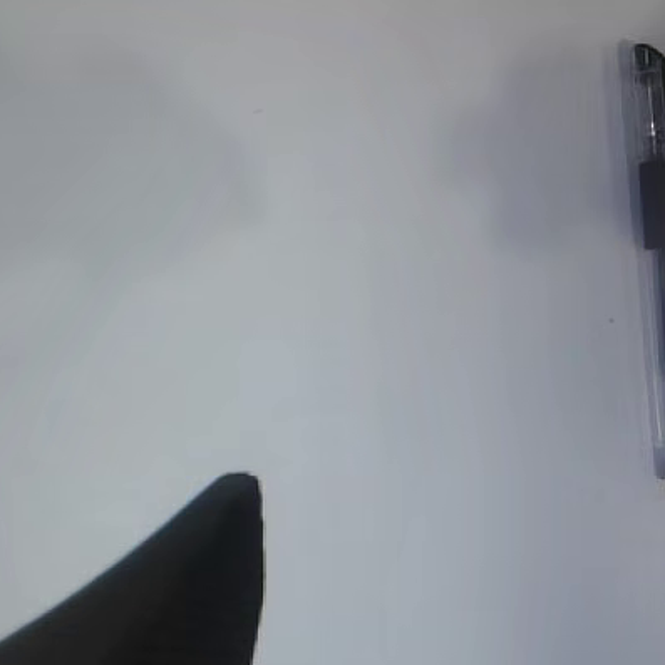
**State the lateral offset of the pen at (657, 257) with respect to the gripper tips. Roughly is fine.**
Maybe 7 centimeters to the right.

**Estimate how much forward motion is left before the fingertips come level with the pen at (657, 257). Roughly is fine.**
Still 17 centimeters.

